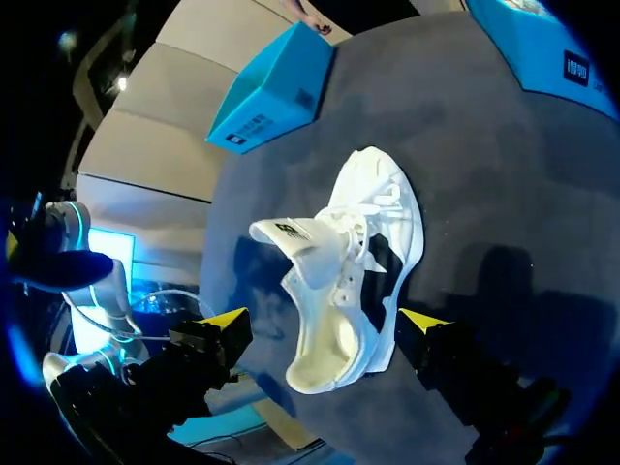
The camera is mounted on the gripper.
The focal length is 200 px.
### So how far away from us is the shoe @ [360, 261] in this picture? Give it in centimetres. Format: JSON
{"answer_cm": 17.1}

### Compute the depth of pixel [439, 110] in camera coordinates. Give it in centimetres. Format: JSON
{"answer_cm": 21.2}

### Which is the far one, pixel [401, 129] or pixel [181, 221]? Format: JSON
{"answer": "pixel [181, 221]"}

### Is it more than 20 centimeters from the camera to pixel [338, 147]? Format: JSON
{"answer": true}

### In this picture, how far from the camera is pixel [445, 120]? Give it in centimetres. Format: JSON
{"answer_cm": 20.7}

### Which has the larger depth value, pixel [262, 368] or pixel [356, 270]? Format: JSON
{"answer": "pixel [262, 368]"}

### Please compute the straight-line distance between the shoe @ [360, 261] and pixel [356, 270]. Give it in centimetres. Format: JSON
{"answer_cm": 0.9}

### how far away is pixel [439, 110] from pixel [338, 147]
Give it in centimetres. Format: JSON
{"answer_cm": 18.2}

